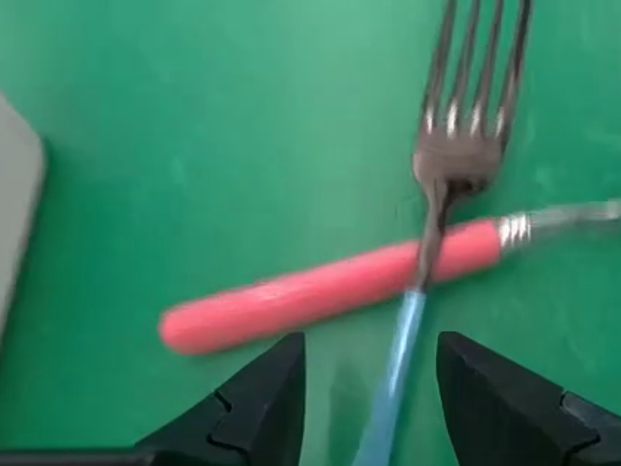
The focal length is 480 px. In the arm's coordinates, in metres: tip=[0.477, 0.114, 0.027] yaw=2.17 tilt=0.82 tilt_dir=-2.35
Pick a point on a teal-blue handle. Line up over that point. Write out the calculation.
Teal-blue handle: at (385, 403)
Where the gripper would land: (383, 379)
Error right in the picture ≈ 0.000 m
Error up in the picture ≈ -0.006 m
Picture right, in the arm's axes = (cos(yaw), sin(yaw)) = (cos(2.17), sin(2.17)) = (-0.564, 0.826)
Picture up, in the arm's axes = (-sin(yaw), cos(yaw)) = (-0.826, -0.564)
Move = error right * picture right + error up * picture up = 0.000 * (-0.564, 0.826) + (-0.006) * (-0.826, -0.564) = (0.005, 0.003) m
Goal = tip + move = (0.477, 0.114) + (0.005, 0.003) = (0.482, 0.117) m
Length of the move = sqrt(0.005^2 + 0.003^2) = 0.006 m
Lined up before moving (within 0.02 m)? 0.006 < 0.02, so yes
